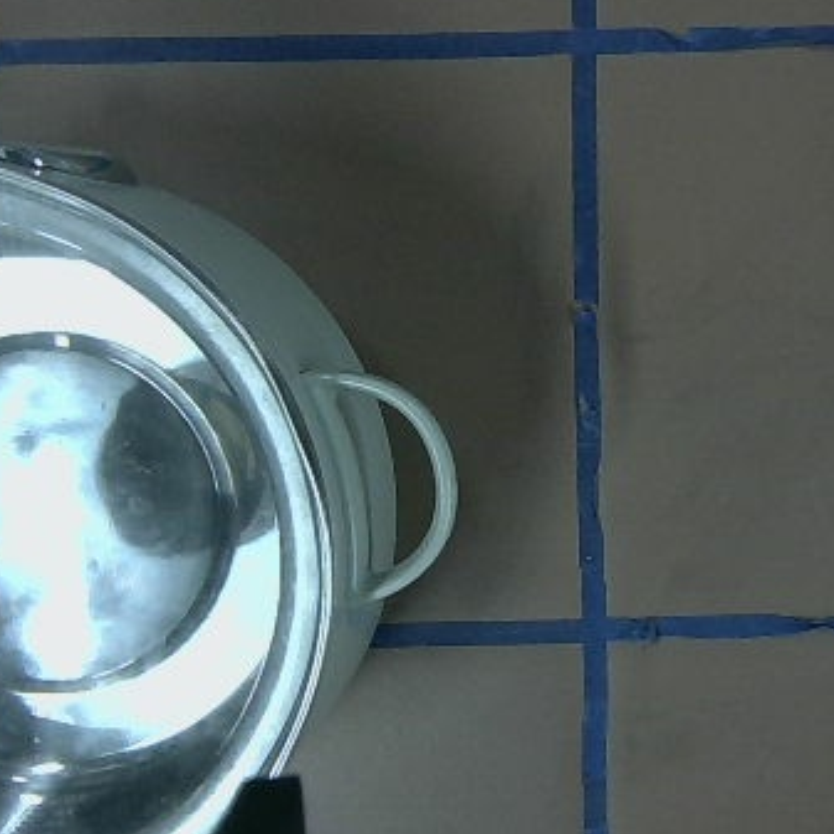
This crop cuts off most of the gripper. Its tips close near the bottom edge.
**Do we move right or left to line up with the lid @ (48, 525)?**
Left

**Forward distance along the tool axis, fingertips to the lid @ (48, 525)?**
26 cm

